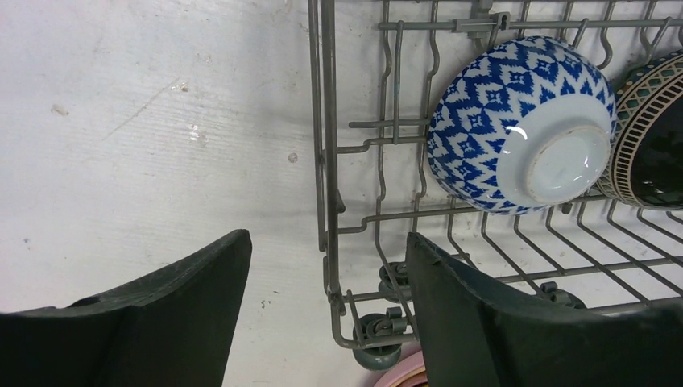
[request] the depth at the small rack wheel near column 378, row 358 (cm)?
[reply] 19.4 centimeters.
[request] Compute the distance between the fingertips and the patterned bowl near column 520, row 133. I need it in cm.
[reply] 11.8 centimeters.
[request] Is the small rack wheel near column 378, row 358 right of the gripper or left of it?
[reply] Right.
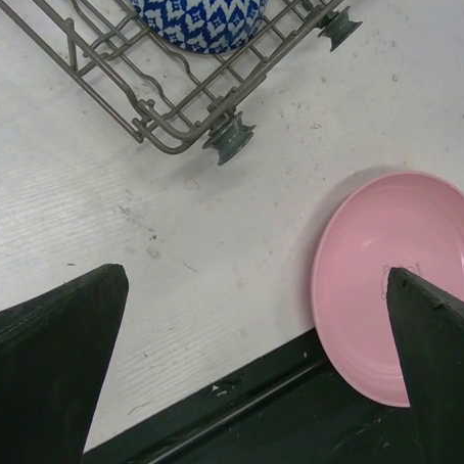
[request] the depth at the light pink plate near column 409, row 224 (cm)?
[reply] 40.7 centimeters.
[request] Compute the distance between the fingertips and the blue-white bowl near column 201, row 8. I need it in cm.
[reply] 23.5 centimeters.
[request] Is the light pink plate right of the gripper or left of it?
[reply] Right.
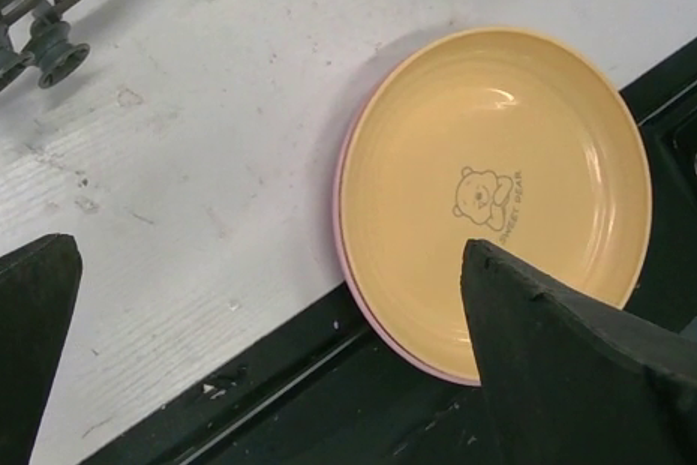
[request] the depth at the yellow plate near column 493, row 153 (cm)?
[reply] 39.1 centimeters.
[request] Is the yellow plate right of the gripper or left of it?
[reply] Right.
